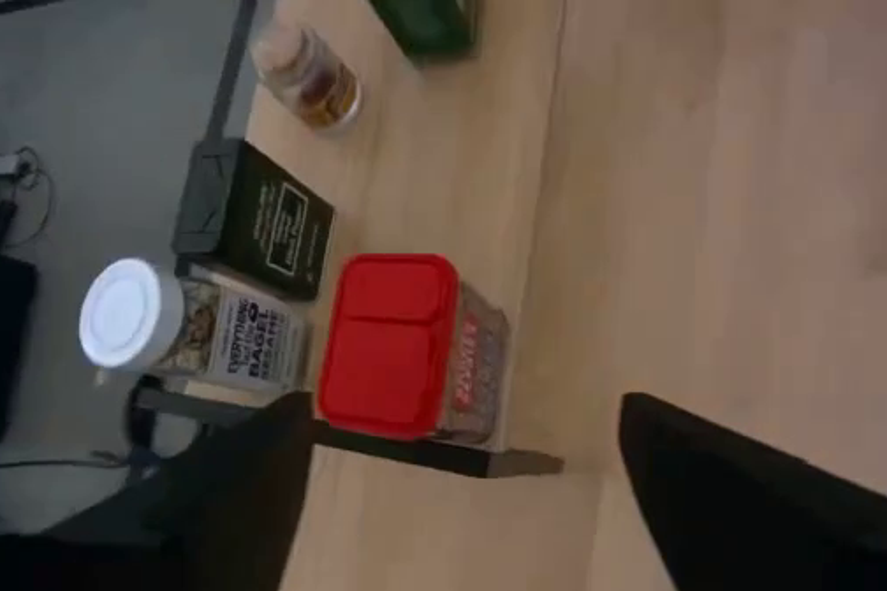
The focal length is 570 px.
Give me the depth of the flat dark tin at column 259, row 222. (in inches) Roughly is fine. 10 in.
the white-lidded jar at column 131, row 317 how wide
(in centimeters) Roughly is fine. 4 cm.
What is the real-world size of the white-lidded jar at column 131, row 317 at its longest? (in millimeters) 107 mm.
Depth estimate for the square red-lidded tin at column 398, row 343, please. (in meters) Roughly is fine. 0.20 m.
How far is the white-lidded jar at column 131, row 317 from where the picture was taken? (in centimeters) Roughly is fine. 22 cm.
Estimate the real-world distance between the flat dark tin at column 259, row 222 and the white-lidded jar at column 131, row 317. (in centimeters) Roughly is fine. 7 cm.
